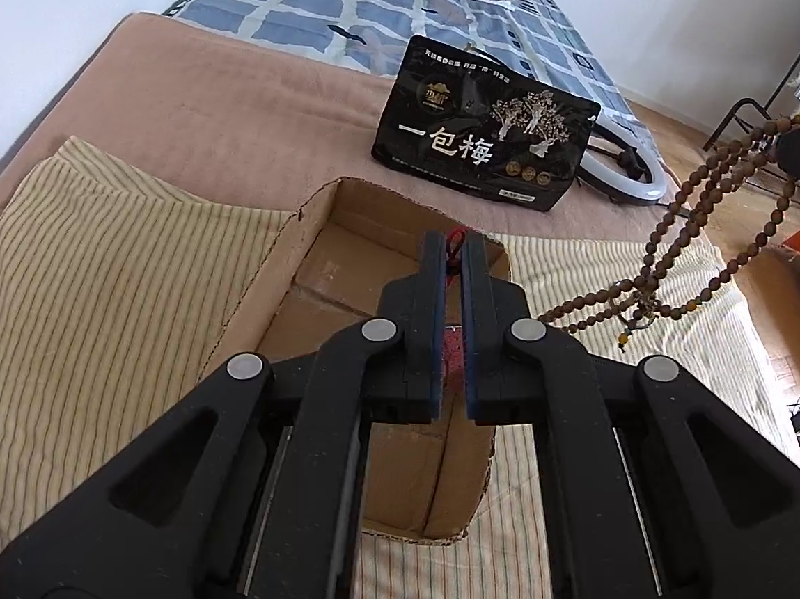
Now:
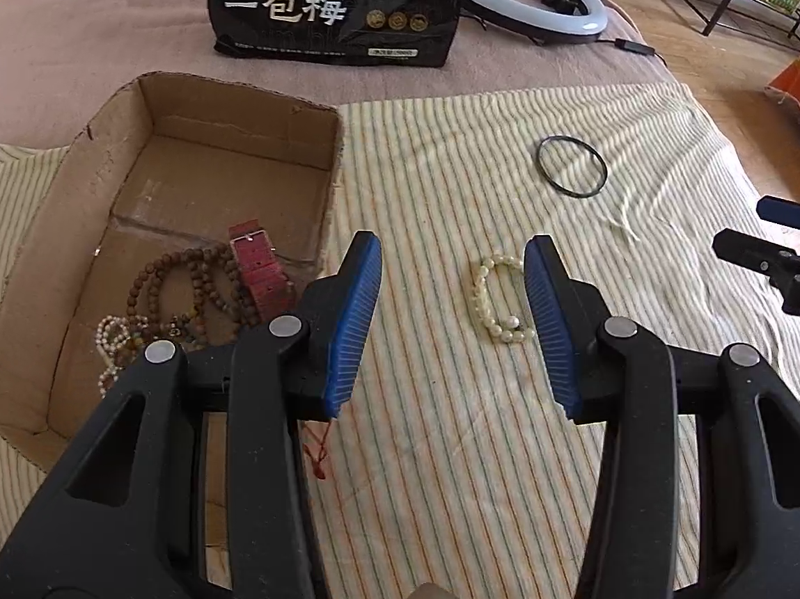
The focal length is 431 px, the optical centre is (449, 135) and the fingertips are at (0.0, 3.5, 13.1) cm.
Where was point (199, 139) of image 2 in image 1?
[373, 237]
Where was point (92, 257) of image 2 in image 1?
[273, 315]
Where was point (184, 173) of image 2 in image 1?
[361, 263]
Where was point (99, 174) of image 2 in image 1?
[294, 248]
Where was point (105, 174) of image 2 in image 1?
[296, 249]
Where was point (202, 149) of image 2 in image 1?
[374, 245]
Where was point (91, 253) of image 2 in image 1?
[273, 311]
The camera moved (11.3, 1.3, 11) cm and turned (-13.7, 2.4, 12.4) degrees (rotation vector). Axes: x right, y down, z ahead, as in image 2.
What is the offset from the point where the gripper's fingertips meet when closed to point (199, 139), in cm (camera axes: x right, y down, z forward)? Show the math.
Match in image 1: (373, 237)
Lens distortion: too large to triangulate
Depth ≈ 28.4 cm
Right of the camera ≈ -18.8 cm
Down from the camera ≈ 0.3 cm
Offset = (right, down, depth) - fingertips = (-18.8, 0.3, 28.4) - (0.0, 3.5, 13.1) = (-18.8, -3.2, 15.3) cm
Between the fingers? no
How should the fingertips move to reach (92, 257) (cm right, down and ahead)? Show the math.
Match in image 1: (273, 315)
Lens distortion: too large to triangulate
Depth ≈ 20.1 cm
Right of the camera ≈ -23.6 cm
Down from the camera ≈ 8.1 cm
Offset = (right, down, depth) - fingertips = (-23.6, 8.1, 20.1) - (0.0, 3.5, 13.1) = (-23.6, 4.6, 7.0) cm
Between the fingers? no
